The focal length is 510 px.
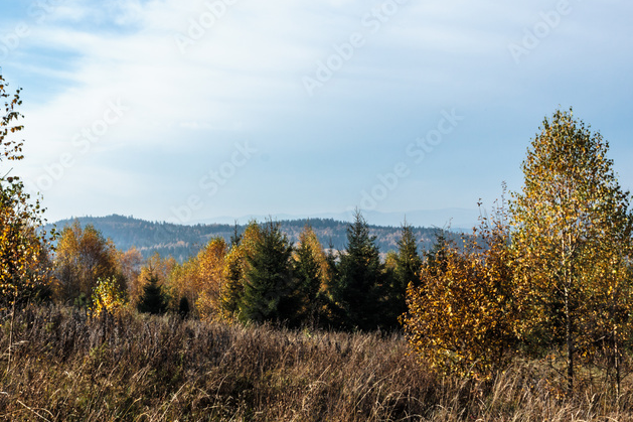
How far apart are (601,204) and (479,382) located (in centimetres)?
564

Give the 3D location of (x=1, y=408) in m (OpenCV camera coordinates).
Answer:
(-2.78, 1.74, 4.42)

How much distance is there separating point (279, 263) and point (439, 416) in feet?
80.5

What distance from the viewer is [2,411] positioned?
439cm

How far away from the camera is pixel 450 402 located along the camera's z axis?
270 inches

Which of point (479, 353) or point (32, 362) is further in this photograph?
point (479, 353)

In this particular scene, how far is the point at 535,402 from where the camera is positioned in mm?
6387

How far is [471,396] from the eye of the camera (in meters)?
7.44

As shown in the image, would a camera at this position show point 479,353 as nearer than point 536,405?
No

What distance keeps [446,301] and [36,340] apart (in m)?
7.70

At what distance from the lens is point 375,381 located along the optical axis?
6.92 meters

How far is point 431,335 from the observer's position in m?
10.7

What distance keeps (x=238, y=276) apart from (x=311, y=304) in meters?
9.39

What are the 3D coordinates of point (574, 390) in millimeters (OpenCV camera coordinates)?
(5218, 3639, 10795)

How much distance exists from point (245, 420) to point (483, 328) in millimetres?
6462

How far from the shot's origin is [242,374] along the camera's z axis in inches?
275

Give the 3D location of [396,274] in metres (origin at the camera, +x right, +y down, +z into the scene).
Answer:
(5.11, 4.12, 33.72)

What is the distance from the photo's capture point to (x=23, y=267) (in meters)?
7.32

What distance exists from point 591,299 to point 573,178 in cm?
276

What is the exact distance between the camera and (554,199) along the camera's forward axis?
486 inches

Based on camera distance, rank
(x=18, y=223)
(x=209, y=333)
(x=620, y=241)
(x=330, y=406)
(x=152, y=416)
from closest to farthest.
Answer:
1. (x=152, y=416)
2. (x=330, y=406)
3. (x=18, y=223)
4. (x=209, y=333)
5. (x=620, y=241)

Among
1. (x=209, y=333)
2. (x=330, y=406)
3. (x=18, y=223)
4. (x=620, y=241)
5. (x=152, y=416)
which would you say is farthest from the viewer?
(x=620, y=241)

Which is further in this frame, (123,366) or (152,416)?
(123,366)
